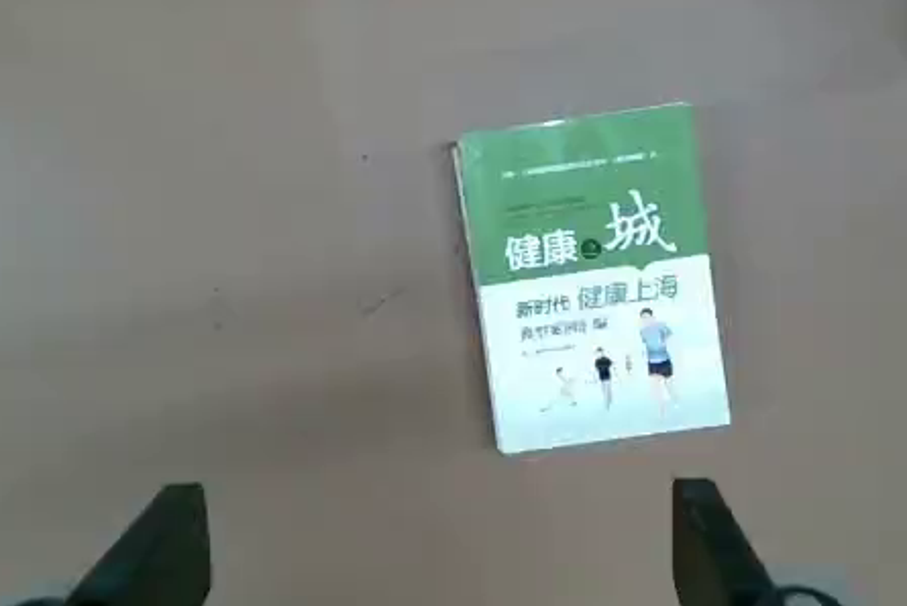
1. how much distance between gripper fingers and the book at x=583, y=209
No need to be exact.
437 mm
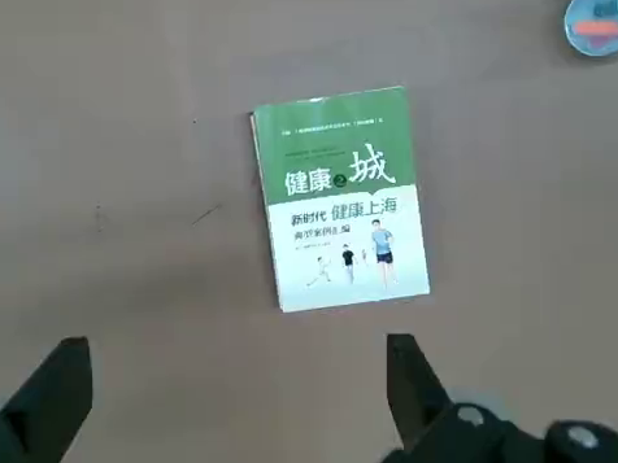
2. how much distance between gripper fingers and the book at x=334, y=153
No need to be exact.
431 mm
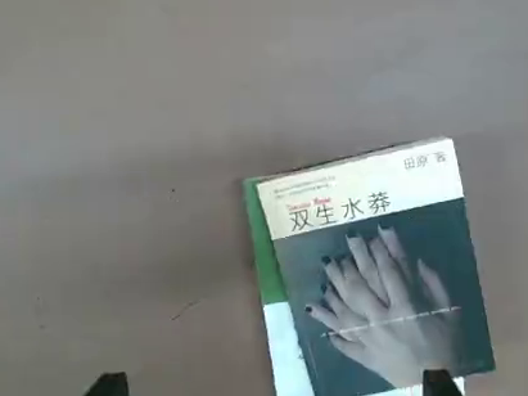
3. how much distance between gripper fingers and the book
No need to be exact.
281 mm
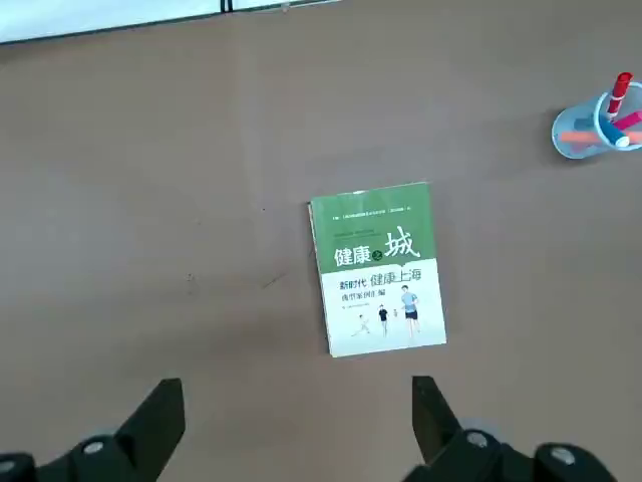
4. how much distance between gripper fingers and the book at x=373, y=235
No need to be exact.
429 mm
